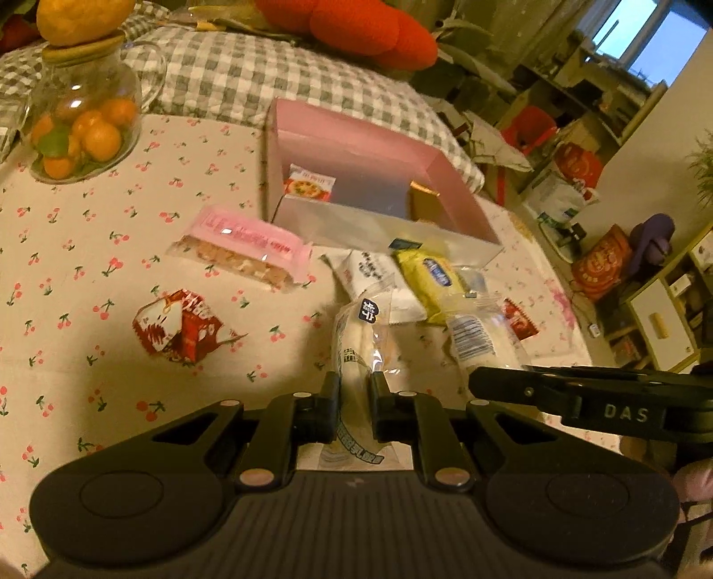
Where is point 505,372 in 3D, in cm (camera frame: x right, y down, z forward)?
(8.0, 3.7, 16.0)

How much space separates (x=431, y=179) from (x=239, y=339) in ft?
1.232

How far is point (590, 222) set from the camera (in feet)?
4.726

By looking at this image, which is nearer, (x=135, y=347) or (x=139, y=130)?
(x=135, y=347)

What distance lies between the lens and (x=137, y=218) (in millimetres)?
222

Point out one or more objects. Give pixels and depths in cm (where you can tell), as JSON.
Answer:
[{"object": "pink bar", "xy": [245, 247], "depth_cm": 22.2}, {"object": "pink open box", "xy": [450, 187], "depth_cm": 42.4}, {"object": "pizza-print packet", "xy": [309, 182], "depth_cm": 30.8}, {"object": "clear-wrapped white snack roll", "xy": [356, 351]}]

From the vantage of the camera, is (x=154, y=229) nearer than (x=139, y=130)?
Yes

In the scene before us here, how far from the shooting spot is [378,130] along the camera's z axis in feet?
1.315

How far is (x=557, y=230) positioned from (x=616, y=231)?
15.61 inches

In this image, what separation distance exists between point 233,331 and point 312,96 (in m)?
0.321

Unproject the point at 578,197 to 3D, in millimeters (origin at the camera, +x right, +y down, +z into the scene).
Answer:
(1184, -551, 1391)

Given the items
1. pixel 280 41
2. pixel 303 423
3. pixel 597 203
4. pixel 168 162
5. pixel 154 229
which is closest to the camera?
pixel 303 423

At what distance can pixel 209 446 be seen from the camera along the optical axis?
67 mm

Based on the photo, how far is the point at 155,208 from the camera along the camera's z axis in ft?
0.772

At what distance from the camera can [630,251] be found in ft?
3.719

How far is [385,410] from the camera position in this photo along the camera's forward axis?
0.330 feet

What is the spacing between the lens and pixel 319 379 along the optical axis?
0.217 meters

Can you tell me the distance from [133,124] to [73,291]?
187 millimetres
